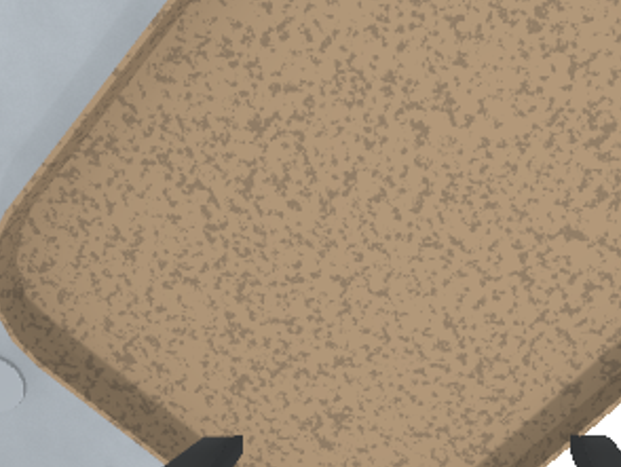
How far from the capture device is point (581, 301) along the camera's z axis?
222mm

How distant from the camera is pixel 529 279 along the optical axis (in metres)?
0.224

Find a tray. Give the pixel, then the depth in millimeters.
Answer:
[436, 151], 216 millimeters

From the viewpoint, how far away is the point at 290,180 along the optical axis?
0.233 m

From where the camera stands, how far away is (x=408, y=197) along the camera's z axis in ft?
0.735
